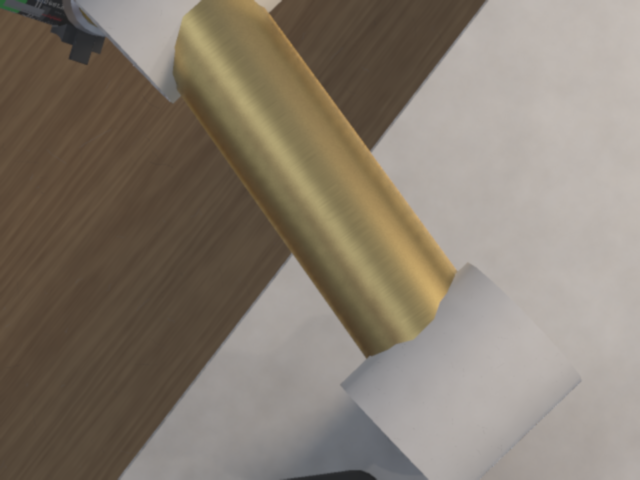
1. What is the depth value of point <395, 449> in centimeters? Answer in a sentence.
It's about 179 cm away.
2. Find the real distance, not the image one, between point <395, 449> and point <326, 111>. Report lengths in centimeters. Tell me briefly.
About 59 cm apart.
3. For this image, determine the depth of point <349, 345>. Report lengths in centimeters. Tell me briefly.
Maybe 183 cm.
